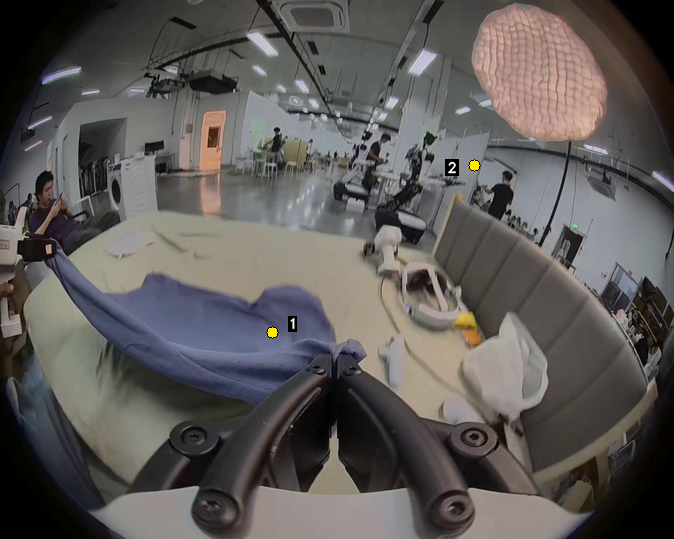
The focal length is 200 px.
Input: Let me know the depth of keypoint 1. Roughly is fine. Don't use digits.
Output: seventeen inches
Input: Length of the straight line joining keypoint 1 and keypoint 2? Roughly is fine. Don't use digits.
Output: one hundred twelve inches
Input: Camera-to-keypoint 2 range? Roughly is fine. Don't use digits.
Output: seventy-six inches
